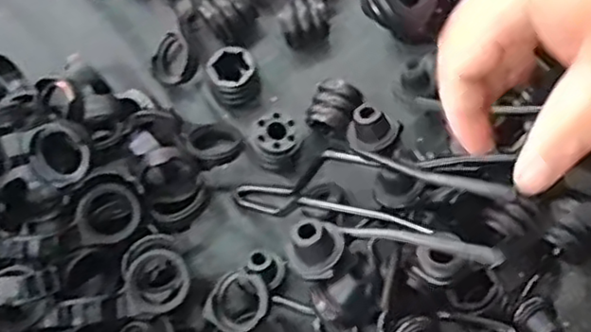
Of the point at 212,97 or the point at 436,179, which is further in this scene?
the point at 212,97

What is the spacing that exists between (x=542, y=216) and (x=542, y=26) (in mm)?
254

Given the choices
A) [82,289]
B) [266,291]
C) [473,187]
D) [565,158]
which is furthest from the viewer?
[82,289]

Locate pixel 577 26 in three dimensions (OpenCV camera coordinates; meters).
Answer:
(0.102, -0.051, 0.227)

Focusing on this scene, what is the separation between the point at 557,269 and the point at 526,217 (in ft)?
0.195

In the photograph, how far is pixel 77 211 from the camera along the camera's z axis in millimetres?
484

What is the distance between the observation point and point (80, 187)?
491 millimetres

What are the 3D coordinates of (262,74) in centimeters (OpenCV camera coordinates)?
(-2.6, -7.6, 55.1)

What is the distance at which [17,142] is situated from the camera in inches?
19.24

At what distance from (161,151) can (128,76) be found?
3.80 inches

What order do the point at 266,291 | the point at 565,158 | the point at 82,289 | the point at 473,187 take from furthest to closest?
the point at 82,289
the point at 266,291
the point at 473,187
the point at 565,158

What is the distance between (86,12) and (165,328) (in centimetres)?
27.8

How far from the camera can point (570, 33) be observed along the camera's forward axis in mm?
232

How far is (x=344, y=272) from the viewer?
0.385m

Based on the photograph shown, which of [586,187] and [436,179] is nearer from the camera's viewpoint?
[436,179]

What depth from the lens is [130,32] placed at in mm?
561

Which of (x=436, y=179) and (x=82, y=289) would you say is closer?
(x=436, y=179)

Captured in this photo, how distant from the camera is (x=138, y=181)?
49.7 centimetres

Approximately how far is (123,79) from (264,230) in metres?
0.169

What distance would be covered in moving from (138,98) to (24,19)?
132mm

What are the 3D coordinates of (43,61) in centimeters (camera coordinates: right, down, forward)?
(-19.8, -8.4, 56.0)

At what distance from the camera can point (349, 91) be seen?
50.1 cm

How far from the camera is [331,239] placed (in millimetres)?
380
